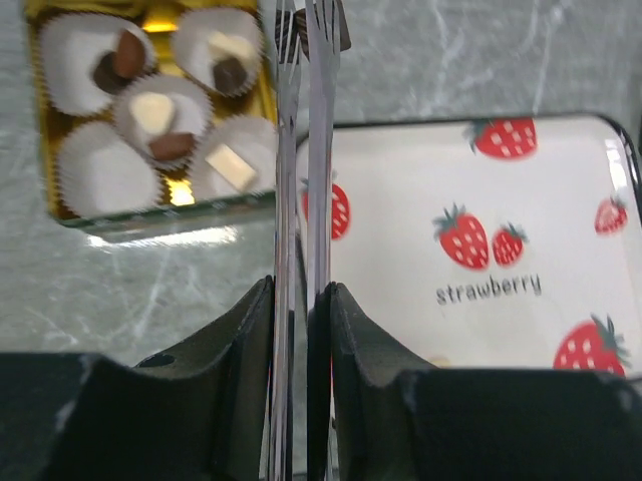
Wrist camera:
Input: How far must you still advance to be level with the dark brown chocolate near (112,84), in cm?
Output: About 21.1 centimeters.
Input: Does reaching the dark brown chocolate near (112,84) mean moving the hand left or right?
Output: Left.
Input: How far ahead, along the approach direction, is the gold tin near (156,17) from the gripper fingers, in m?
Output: Approximately 0.264 meters.
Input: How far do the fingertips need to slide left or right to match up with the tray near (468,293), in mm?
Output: My estimate is 141 millimeters right.
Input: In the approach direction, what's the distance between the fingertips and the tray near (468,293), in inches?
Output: Around 4.5 inches to go.
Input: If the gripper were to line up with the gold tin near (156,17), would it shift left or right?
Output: Left, no doubt.
